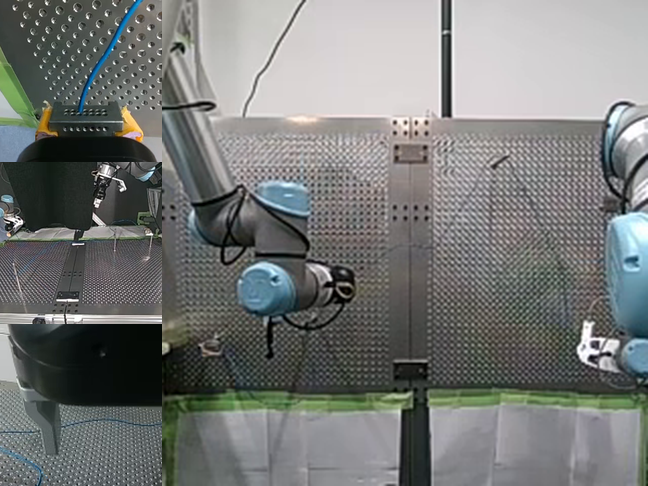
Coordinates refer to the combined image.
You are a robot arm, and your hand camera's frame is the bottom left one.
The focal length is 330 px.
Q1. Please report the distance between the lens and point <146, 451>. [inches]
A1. 31.0 inches.

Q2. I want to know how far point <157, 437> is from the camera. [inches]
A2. 33.7 inches.

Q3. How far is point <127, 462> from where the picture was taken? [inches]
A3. 29.1 inches.

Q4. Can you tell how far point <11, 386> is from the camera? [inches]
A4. 41.7 inches.

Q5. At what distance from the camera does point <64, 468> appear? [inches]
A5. 27.6 inches.

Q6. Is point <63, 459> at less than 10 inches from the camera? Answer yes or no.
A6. No.

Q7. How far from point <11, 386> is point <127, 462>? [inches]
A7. 19.5 inches.

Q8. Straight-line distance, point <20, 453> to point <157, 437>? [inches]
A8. 14.1 inches.

